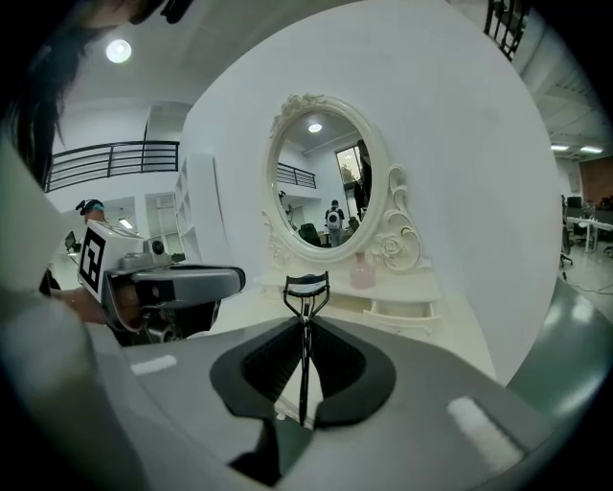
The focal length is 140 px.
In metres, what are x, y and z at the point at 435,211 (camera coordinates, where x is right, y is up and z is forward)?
(0.361, 0.094, 0.324)

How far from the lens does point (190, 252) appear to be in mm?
1457

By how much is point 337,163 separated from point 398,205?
265 mm

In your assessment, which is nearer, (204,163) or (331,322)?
(331,322)

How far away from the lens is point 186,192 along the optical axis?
1.012 meters

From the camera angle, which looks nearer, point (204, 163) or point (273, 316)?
point (273, 316)

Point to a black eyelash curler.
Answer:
(305, 305)

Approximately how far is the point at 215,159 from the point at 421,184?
1.512 meters

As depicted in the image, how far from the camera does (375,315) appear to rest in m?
0.290

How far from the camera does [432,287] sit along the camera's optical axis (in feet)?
1.018

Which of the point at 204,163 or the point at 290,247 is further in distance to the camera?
the point at 204,163

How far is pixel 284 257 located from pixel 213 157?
122.6 centimetres

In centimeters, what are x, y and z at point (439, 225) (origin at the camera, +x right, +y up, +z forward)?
(37.4, 5.4, 32.6)

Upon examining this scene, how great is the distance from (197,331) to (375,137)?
589 mm

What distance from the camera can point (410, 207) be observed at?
361 mm

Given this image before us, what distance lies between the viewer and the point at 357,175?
44.5 cm

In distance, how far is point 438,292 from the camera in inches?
10.91

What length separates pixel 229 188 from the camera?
1.001m
